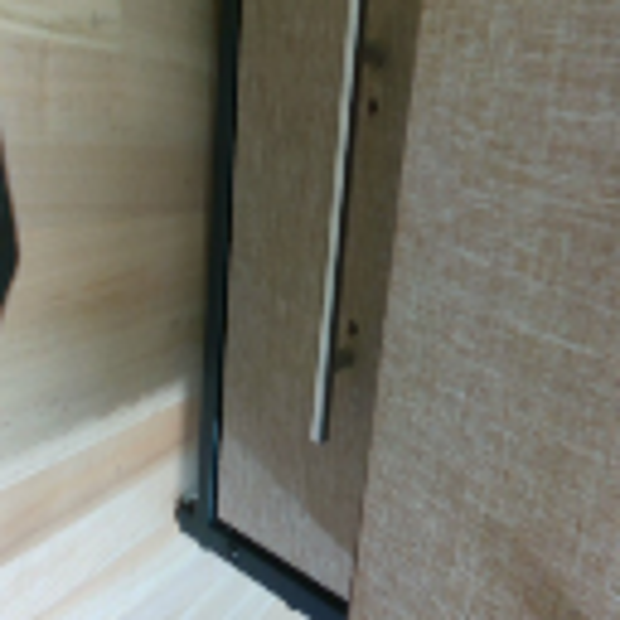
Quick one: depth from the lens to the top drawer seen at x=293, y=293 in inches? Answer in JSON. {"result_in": 16.5}
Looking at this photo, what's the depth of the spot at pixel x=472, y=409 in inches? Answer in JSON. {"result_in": 7.2}
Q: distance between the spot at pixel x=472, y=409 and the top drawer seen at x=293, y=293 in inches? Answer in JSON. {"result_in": 9.7}
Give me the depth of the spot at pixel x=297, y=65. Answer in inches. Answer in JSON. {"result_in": 15.9}
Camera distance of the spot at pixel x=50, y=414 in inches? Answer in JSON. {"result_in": 14.6}
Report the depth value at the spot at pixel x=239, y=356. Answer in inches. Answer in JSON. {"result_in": 17.7}
